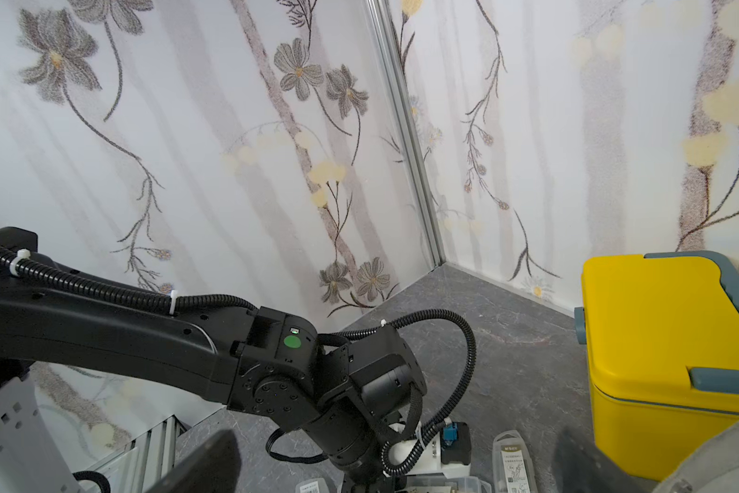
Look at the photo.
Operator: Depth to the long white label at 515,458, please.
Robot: roughly 40.3 centimetres
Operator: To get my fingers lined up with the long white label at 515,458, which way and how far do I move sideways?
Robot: 15.9 centimetres right
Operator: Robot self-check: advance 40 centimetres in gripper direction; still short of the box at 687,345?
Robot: nope
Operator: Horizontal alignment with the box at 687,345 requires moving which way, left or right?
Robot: right
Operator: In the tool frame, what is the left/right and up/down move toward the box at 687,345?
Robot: 29.0 centimetres right, then 11.2 centimetres down
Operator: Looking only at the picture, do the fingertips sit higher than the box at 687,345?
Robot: nope
